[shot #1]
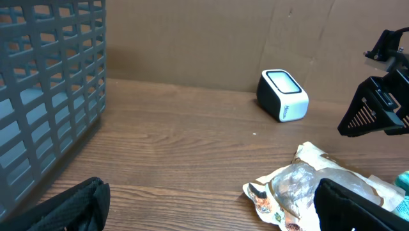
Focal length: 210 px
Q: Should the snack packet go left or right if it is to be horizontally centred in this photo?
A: left
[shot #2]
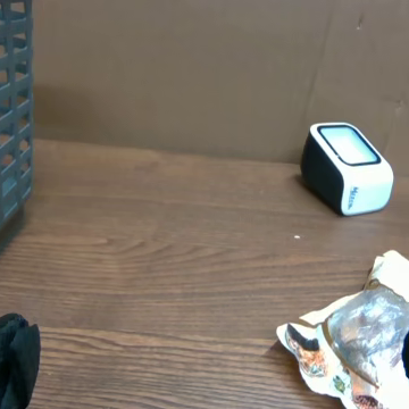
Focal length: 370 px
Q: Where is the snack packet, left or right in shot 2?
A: right
